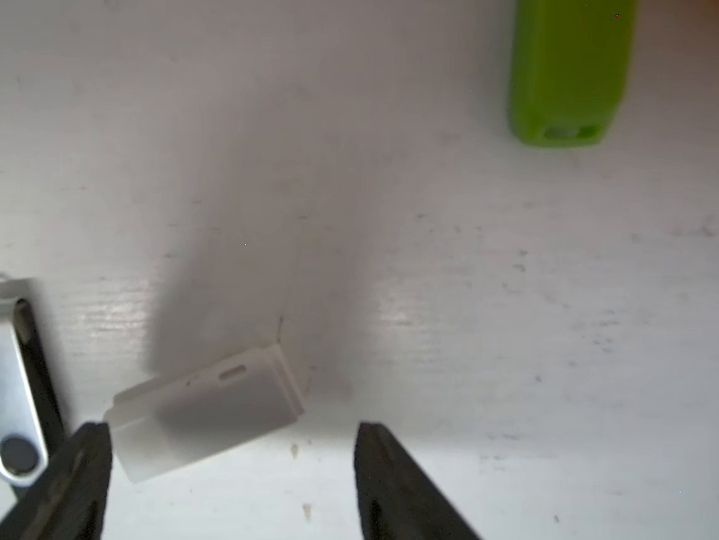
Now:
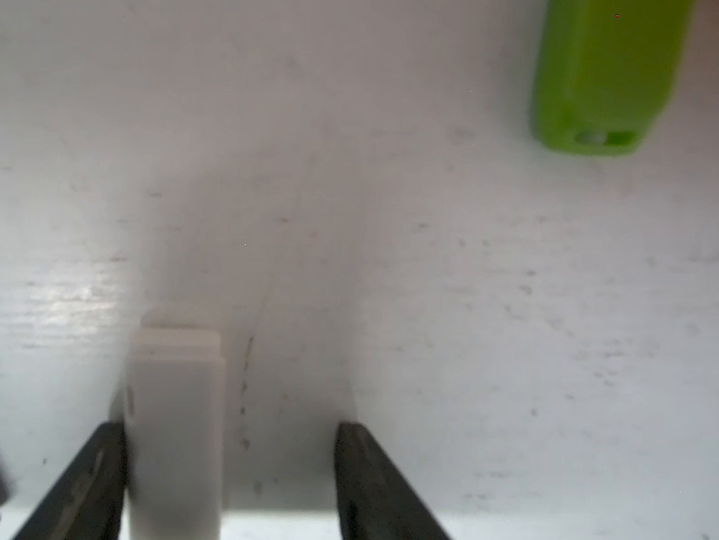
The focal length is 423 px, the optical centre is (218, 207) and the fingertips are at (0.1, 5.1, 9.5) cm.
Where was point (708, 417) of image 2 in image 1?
[709, 380]
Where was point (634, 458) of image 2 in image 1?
[640, 420]
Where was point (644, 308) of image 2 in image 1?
[633, 280]
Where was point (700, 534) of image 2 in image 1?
[714, 494]
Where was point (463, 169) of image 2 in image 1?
[453, 166]
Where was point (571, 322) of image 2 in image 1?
[565, 295]
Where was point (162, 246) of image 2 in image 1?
[204, 244]
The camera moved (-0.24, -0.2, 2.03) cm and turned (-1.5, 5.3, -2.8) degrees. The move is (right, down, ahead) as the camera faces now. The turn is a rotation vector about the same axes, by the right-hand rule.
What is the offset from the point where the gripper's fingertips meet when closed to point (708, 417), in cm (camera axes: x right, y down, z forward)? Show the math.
In image 1: (709, 380)
Lens distortion: small
Corrected for the turn = (709, 380) rotated by (1.5, -5.3, 2.8) degrees = (614, 372)
Parallax in x = 614 - 708 = -94 px
Pixels from centre = 614 - 218 = 396 px
Depth = (focal length * move right - pixels from centre * move ahead) / parallax = (423 * (-0.24) - 396 * 2.03) / (-94) = (-101.52 - 803.88) / (-94) = -905.4 / (-94) = 9.6 cm
Right of the camera: about 11.2 cm
Down from the camera: about 4.5 cm
From the fingertips = (right, down, depth) - fingertips = (11.2, 4.5, 9.6) - (0.1, 5.1, 9.5) = (11.1, -0.6, 0.1) cm
Between the fingers? no
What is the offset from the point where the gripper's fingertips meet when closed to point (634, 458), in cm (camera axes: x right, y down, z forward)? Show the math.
In image 1: (640, 420)
Lens distortion: small
Corrected for the turn = (640, 420) rotated by (1.5, -5.3, 2.8) degrees = (555, 408)
Parallax in x = 555 - 634 = -79 px
Pixels from centre = 555 - 218 = 337 px
Depth = (focal length * move right - pixels from centre * move ahead) / parallax = (423 * (-0.24) - 337 * 2.03) / (-79) = (-101.52 - 684.11) / (-79) = -785.63 / (-79) = 9.9 cm
Right of the camera: about 9.8 cm
Down from the camera: about 5.5 cm
From the fingertips = (right, down, depth) - fingertips = (9.8, 5.5, 9.9) - (0.1, 5.1, 9.5) = (9.7, 0.4, 0.4) cm
Between the fingers? no
